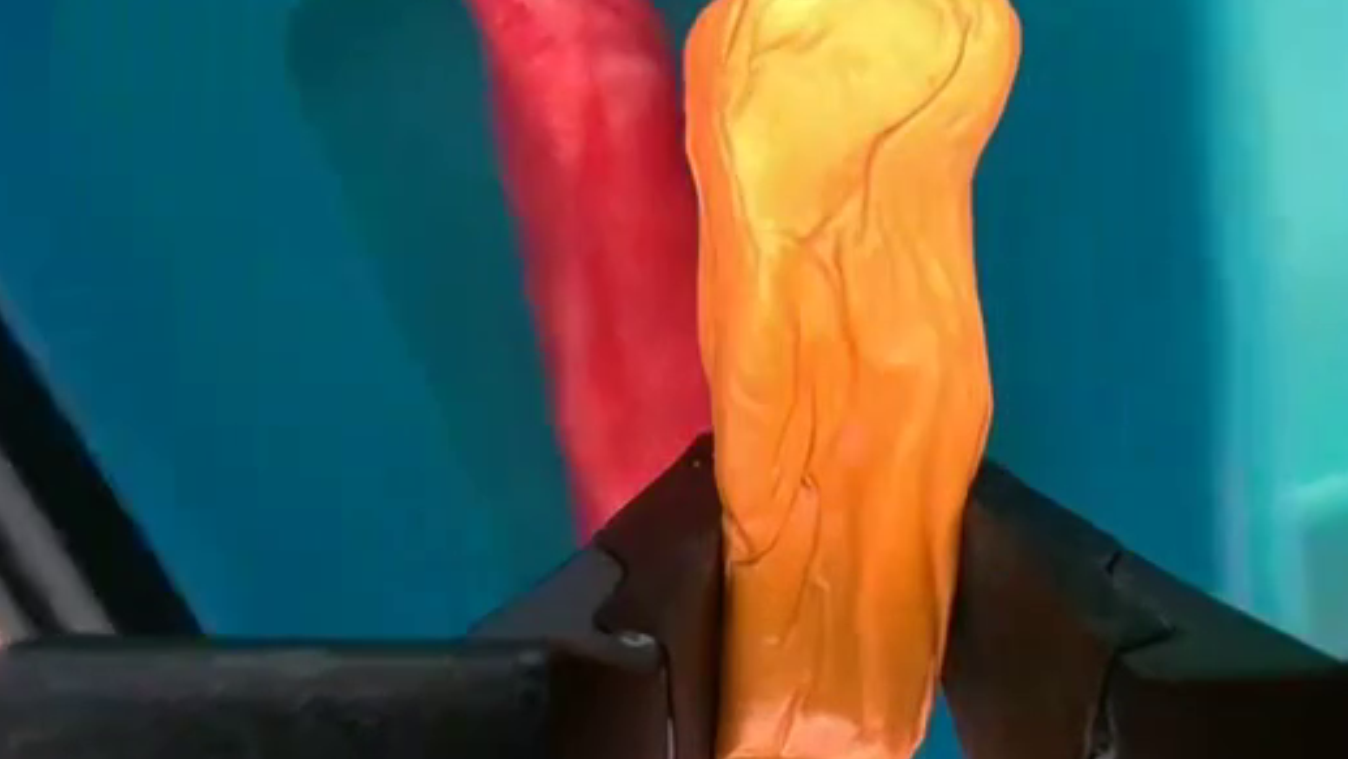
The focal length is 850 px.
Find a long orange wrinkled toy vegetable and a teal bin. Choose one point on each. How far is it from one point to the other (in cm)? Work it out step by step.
Long orange wrinkled toy vegetable: at (853, 40), depth ≈ 8.0 cm
Teal bin: at (186, 92), depth ≈ 15.3 cm
Gap across the image ≈ 11.2 cm
Depth gap = 15.3 − 8.0 = 7.3 cm
Straight-line distance = √(gap across the image² + depth gap²) = √(11.2² + 7.3²) = 13.4 cm
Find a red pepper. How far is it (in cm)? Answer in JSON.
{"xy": [580, 61], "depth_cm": 13.3}
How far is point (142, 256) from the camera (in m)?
0.162
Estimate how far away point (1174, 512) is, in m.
0.202
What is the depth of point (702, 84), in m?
0.084
